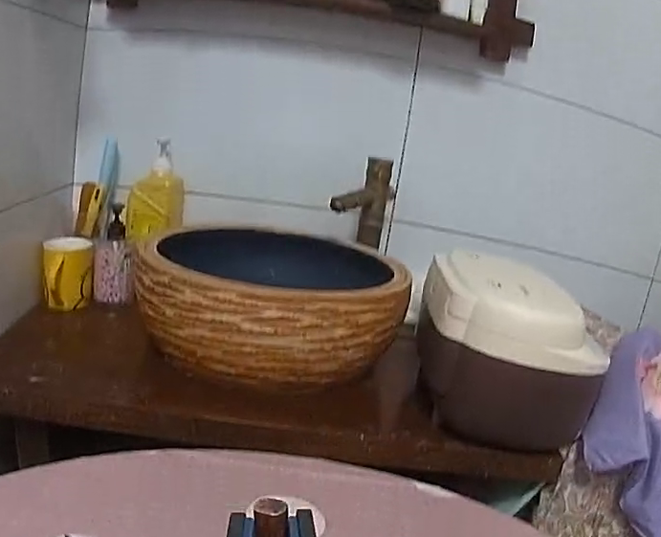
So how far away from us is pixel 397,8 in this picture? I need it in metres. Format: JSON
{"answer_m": 0.888}
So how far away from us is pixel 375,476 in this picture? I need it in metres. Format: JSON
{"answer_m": 0.576}
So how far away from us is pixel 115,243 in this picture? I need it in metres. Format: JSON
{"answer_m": 0.905}
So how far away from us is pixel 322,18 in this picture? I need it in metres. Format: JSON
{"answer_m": 0.974}
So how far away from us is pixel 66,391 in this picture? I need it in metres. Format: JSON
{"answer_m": 0.632}
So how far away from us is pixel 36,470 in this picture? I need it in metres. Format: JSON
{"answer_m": 0.475}
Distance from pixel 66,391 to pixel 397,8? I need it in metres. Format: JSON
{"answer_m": 0.754}
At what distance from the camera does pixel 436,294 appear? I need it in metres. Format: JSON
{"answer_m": 0.718}
